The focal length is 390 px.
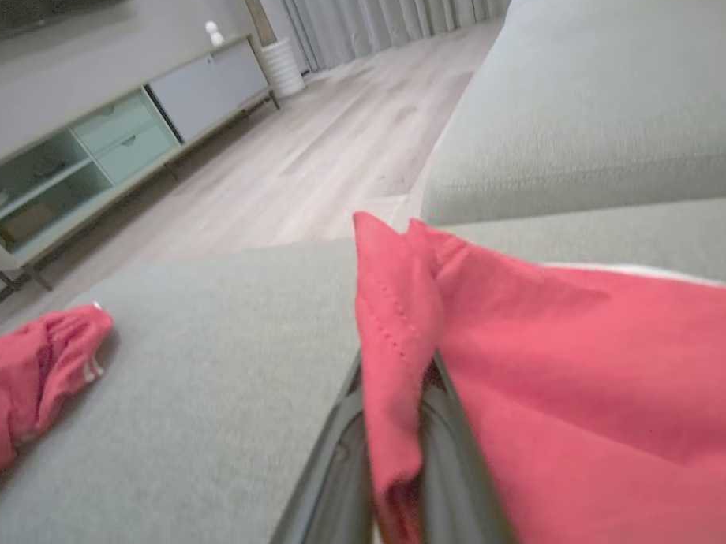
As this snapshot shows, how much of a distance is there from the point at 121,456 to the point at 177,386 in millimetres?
50

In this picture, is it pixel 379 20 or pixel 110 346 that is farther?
pixel 379 20

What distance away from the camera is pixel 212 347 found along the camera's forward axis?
0.287m

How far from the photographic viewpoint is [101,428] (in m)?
0.260

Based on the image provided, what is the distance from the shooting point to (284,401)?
0.217 meters

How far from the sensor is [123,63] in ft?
7.648

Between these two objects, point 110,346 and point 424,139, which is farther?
point 424,139

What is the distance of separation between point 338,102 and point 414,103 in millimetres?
718

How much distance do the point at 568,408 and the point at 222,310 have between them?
0.278 m

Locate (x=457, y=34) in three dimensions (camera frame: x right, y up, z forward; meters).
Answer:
(0.689, 1.729, 2.907)

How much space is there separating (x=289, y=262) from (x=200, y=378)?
132 mm

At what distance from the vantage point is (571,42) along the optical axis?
599 mm

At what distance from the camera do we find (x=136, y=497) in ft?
0.666

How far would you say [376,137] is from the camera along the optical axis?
172.8 centimetres

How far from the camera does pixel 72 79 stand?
2100 millimetres

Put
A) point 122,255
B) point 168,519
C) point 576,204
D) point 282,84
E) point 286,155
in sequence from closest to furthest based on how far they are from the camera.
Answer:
point 168,519
point 576,204
point 122,255
point 286,155
point 282,84

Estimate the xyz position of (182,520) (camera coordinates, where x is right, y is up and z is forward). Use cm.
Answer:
(-8.6, -11.9, 18.1)

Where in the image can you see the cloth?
(638, 398)
